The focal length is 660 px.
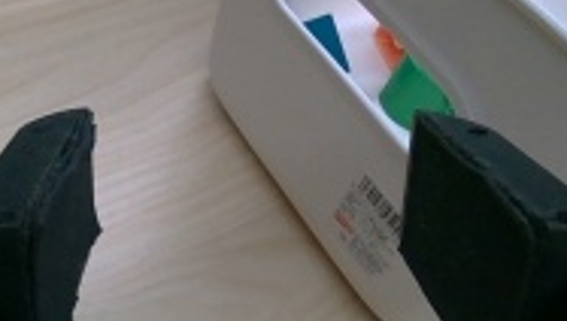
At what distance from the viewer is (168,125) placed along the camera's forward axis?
0.289m

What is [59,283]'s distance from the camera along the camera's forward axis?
0.262 ft

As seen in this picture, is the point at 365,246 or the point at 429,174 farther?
the point at 365,246

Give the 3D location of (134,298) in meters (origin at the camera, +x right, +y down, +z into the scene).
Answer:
(-0.055, 0.051, 0.240)

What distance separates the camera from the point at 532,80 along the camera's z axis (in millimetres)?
155

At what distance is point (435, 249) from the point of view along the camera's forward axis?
99mm

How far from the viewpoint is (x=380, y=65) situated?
0.338 m

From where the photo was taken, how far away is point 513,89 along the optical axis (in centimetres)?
16.0

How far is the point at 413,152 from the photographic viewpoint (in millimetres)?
106

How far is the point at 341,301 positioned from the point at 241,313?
4.1 cm

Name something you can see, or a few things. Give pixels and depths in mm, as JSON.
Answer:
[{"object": "white bin", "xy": [523, 25], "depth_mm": 151}]

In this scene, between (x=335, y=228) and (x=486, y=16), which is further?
(x=335, y=228)

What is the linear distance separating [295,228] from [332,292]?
3.0cm

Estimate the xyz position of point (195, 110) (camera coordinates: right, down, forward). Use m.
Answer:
(-0.041, -0.023, 0.297)

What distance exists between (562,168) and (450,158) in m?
0.079

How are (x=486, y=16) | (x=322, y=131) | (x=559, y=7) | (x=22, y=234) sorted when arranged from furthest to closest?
(x=559, y=7)
(x=322, y=131)
(x=486, y=16)
(x=22, y=234)

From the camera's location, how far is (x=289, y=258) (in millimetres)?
267

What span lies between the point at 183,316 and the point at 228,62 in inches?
4.02
